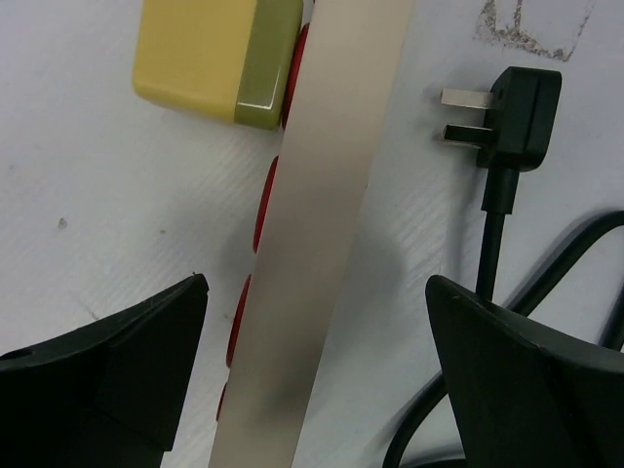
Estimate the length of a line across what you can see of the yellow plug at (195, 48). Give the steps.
Real size ≈ 4.4 cm
Edge pixels: (139, 38), (289, 65)
Size in pixels = √((289 - 139)² + (65 - 38)²) = 152 px
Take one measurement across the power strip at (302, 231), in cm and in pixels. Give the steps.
Real size ≈ 2.7 cm
Edge pixels: (265, 223), (351, 243)
Size in pixels = √((351 - 265)² + (243 - 223)²) = 88 px
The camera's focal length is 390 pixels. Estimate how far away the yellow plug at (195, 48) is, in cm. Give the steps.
Distance from the camera = focal length × real size / size in pixels = 390 × 4.4 / 152 = 11.3 cm
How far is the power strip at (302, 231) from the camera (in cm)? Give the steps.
Distance from the camera = focal length × real size / size in pixels = 390 × 2.7 / 88 = 12.0 cm
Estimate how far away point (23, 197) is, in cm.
15.3
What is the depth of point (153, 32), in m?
0.110
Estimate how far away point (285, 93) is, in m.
0.117
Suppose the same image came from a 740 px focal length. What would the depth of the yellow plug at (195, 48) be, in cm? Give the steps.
Distance from the camera = focal length × real size / size in pixels = 740 × 4.4 / 152 = 21.4 cm
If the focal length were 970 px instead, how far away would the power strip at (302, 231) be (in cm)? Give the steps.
Distance from the camera = focal length × real size / size in pixels = 970 × 2.7 / 88 = 29.8 cm
